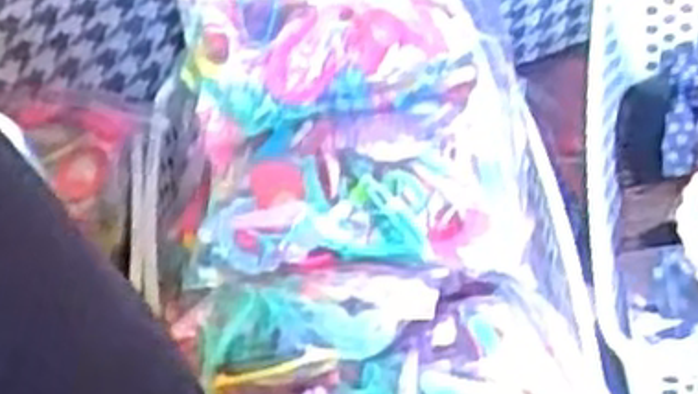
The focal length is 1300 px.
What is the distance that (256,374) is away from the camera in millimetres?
544

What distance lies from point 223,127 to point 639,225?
230 mm

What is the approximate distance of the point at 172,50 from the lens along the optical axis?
2.334ft

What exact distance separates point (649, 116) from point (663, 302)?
14.8cm

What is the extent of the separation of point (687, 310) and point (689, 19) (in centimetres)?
21.1

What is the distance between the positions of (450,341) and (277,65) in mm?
141

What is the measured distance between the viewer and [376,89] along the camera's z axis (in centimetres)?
58.4

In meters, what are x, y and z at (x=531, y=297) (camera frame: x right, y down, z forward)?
(0.084, 0.047, 0.601)

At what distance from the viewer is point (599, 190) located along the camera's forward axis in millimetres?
696

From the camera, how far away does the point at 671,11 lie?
29.68 inches

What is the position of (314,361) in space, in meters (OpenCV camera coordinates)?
(-0.014, 0.068, 0.545)

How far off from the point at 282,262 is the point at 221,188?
4.5 centimetres

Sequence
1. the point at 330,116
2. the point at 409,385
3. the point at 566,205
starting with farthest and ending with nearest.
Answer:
the point at 566,205 > the point at 330,116 > the point at 409,385

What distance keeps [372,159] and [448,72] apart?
0.058 m

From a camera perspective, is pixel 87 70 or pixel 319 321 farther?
pixel 87 70

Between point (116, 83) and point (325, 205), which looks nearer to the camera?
point (325, 205)

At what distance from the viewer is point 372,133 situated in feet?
1.873

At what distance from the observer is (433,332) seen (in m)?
0.554

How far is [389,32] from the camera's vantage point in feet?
1.902

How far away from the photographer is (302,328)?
545mm

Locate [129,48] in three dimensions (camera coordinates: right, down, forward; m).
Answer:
(-0.117, -0.079, 0.705)

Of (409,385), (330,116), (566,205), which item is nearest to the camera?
(409,385)

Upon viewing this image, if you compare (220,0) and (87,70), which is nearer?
(220,0)
